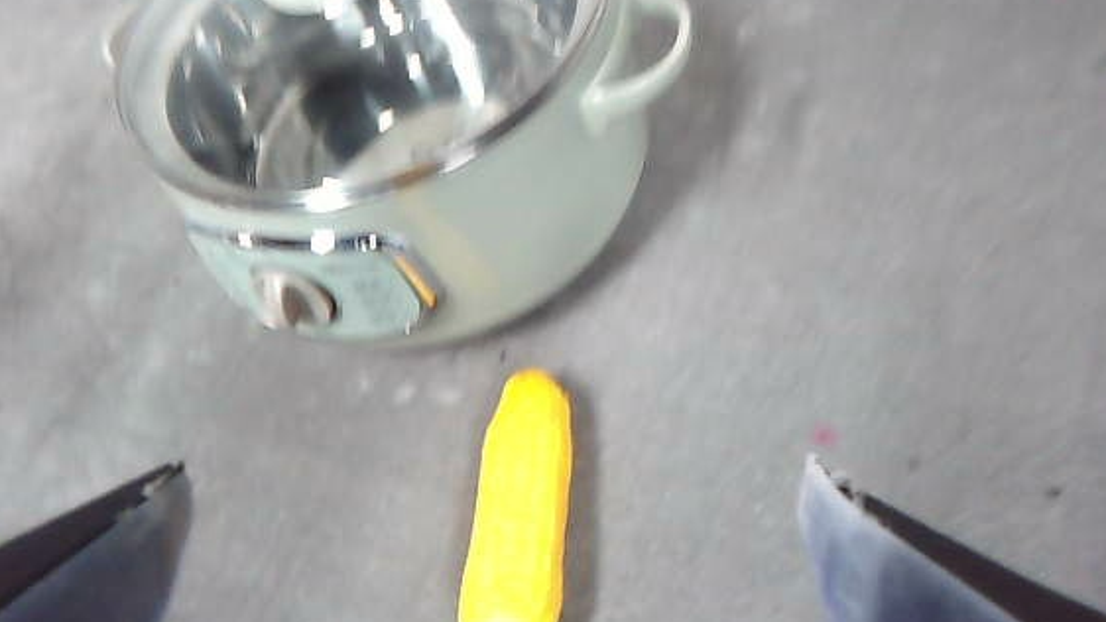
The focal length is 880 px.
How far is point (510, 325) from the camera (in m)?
0.462
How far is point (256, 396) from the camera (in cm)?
47.6
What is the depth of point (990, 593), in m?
0.075
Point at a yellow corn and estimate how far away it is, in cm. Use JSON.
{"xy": [510, 585], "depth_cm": 35.7}
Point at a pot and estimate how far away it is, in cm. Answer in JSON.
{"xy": [378, 91], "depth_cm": 51.2}
